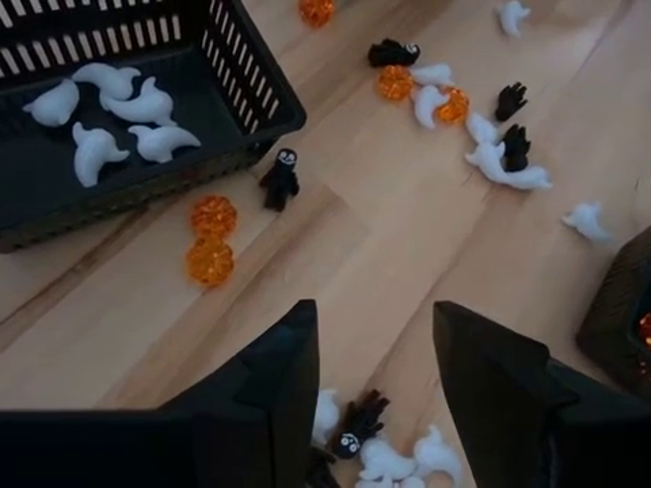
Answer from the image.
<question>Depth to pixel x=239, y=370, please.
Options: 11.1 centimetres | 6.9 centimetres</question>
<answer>6.9 centimetres</answer>
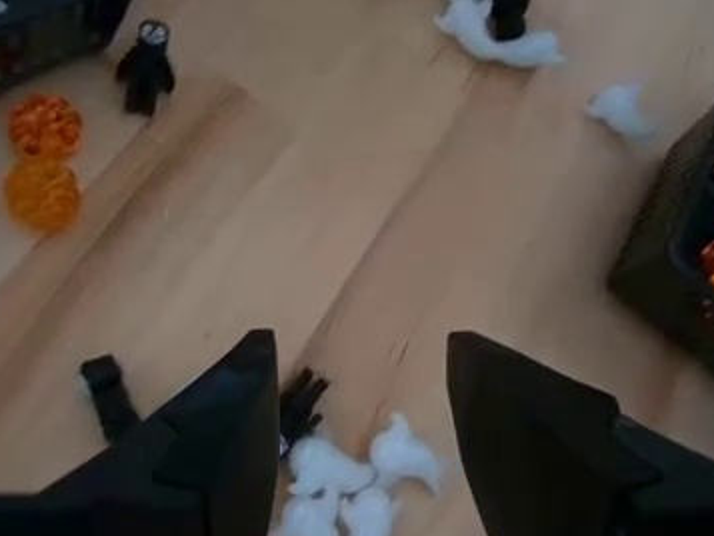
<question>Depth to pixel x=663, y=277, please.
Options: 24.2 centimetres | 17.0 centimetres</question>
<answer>24.2 centimetres</answer>
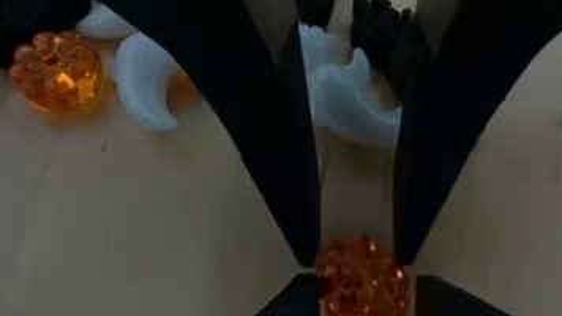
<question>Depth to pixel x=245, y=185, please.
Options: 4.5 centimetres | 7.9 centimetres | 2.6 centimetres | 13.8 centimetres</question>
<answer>13.8 centimetres</answer>
